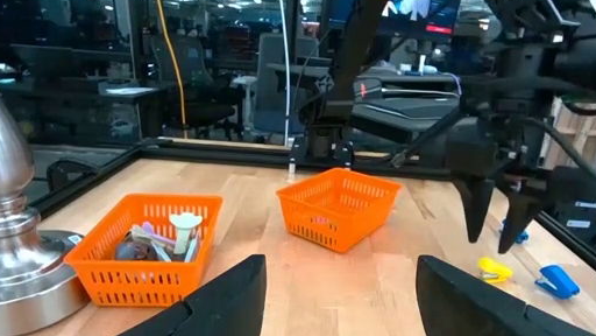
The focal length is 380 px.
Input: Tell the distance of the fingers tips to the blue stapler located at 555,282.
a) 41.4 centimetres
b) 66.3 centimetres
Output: a
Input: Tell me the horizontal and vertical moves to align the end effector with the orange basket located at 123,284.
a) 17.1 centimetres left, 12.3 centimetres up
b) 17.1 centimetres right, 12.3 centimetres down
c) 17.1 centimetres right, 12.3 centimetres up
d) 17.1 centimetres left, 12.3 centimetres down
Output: d
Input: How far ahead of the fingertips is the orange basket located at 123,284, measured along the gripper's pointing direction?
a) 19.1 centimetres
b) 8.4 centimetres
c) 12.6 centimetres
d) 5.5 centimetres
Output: a
